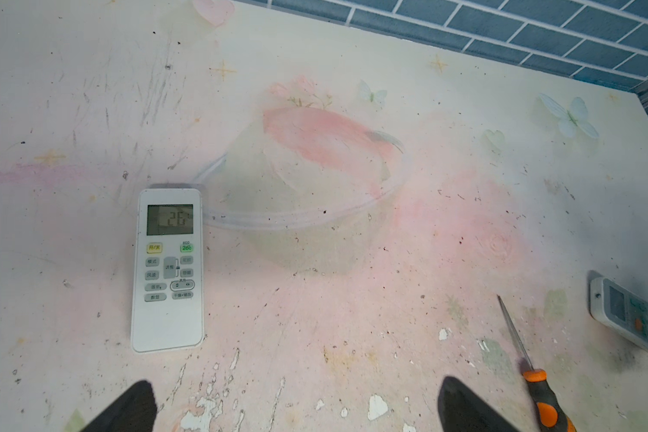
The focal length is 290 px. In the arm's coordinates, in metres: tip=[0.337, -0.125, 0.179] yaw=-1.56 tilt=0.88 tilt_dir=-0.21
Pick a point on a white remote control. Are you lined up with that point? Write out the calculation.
White remote control: at (168, 272)
Where the gripper would land if it went straight down: (239, 366)
Error right in the picture ≈ -0.064 m
Error up in the picture ≈ 0.069 m
Picture right, in the arm's axes = (cos(yaw), sin(yaw)) = (cos(-1.56), sin(-1.56)) = (0.011, -1.000)
Picture up, in the arm's axes = (-sin(yaw), cos(yaw)) = (1.000, 0.011)
Move = error right * picture right + error up * picture up = -0.064 * (0.011, -1.000) + 0.069 * (1.000, 0.011) = (0.068, 0.065) m
New position = tip + move = (0.337, -0.125) + (0.068, 0.065) = (0.405, -0.060) m
Distance to move = sqrt(0.068^2 + 0.065^2) = 0.094 m
Lined up (within 0.02 m)? 0.094 >= 0.02, so no
